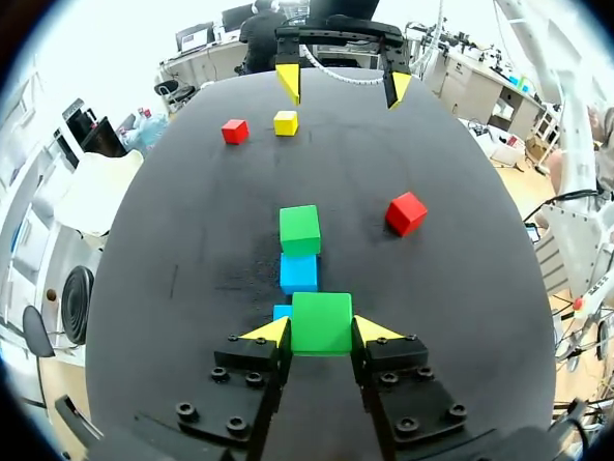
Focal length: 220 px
Depth reading at the green cube at (322, 324)? Give it in inches.
3.9
Estimate how far the spot at (232, 213) lies from the green cube at (322, 324) in the physical scene. Give it in inches.
7.6
Say the depth of the spot at (489, 164). Give it in inches.
11.3
The spot at (321, 414) from the spot at (152, 185), distance? Give it in inches.
15.5
